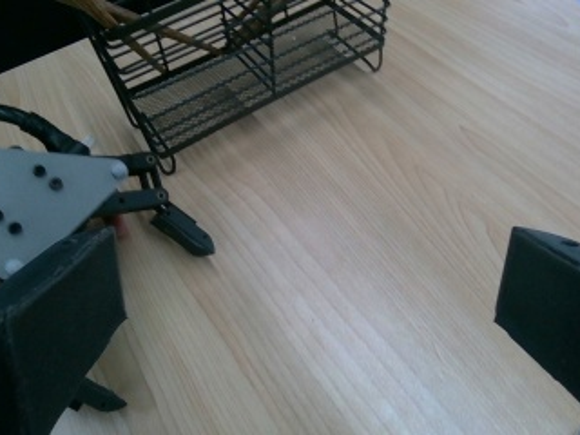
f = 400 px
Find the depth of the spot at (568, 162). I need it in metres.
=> Depth: 0.284 m.
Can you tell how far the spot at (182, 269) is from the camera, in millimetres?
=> About 254 mm from the camera.
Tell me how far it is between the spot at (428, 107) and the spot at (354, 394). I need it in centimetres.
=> Approximately 22.7 cm.
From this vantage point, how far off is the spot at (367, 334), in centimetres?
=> Roughly 22.5 cm from the viewpoint.
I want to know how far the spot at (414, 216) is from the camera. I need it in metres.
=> The spot at (414, 216) sits about 0.266 m away.
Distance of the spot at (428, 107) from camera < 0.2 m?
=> nope
